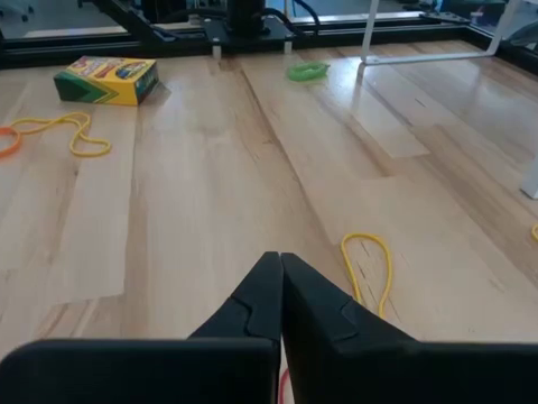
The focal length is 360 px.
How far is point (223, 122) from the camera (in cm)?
38.1
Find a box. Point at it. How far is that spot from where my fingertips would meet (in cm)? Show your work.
Where the fingertips would meet: at (285, 265), depth ≈ 10.9 cm
Box: at (100, 80), depth ≈ 40.0 cm
Forward = object depth - fingertip depth = 40.0 - 10.9 = 29.1 cm
Right of the fingertips ≈ -17.7 cm
Down from the fingertips ≈ -15.6 cm
Straight-line distance = √(forward² + right² + down²) = √(29.1² + (-17.7)² + (-15.6)²) = 37.5 cm
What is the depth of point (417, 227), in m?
0.26
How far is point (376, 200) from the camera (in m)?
0.29
